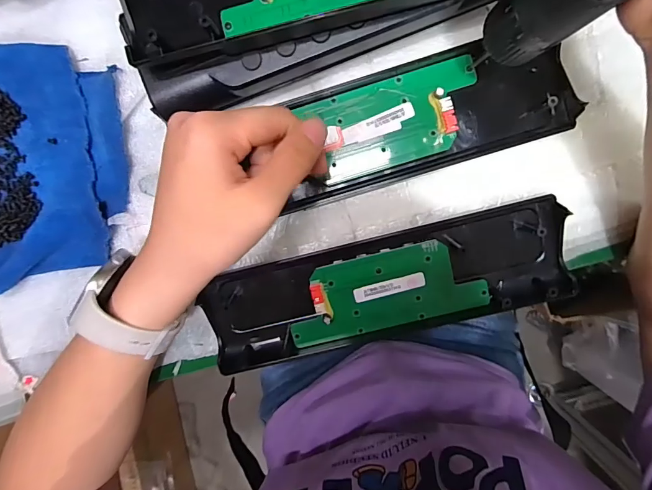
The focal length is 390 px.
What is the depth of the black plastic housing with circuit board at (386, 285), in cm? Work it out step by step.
Endpoints: (210, 326), (563, 241)
True size ≈ 25.1 cm
Size in pixels = √((563 − 210)² + (326 − 241)²) = 363 px
Distance from the camera = focal length × true size / size in pixels = 390 × 25.1 / 363 = 27.0 cm
